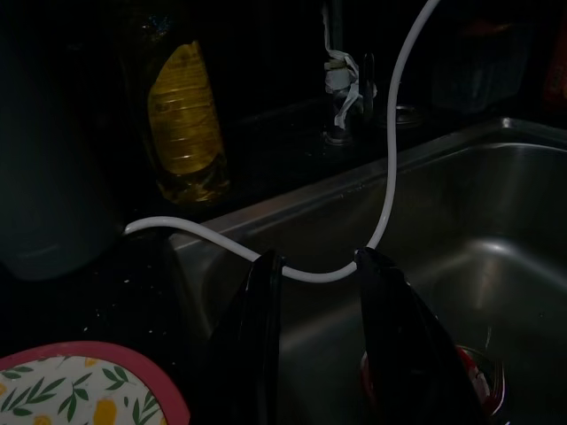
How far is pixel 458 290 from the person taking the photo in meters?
0.533

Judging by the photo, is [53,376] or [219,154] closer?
[53,376]

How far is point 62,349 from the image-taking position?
234 mm

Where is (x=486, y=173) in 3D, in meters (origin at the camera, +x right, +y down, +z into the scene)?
(0.290, -0.054, 0.526)

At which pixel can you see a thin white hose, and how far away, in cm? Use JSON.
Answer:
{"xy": [391, 168], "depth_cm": 45.7}

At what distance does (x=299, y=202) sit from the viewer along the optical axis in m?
0.432

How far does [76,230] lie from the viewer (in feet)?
1.036

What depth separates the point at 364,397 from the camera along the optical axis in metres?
0.417

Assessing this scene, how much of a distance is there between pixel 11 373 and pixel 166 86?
26.6cm

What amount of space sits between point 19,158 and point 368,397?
40.4 cm

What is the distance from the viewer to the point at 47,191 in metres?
0.289

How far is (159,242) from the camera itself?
367 mm

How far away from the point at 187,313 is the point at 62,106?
0.197 metres

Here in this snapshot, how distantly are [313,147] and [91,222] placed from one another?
286 mm

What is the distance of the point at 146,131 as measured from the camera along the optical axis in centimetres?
37.4

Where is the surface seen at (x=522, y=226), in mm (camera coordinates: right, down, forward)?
(350, 23, 538)

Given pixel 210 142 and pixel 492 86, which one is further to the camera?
pixel 492 86
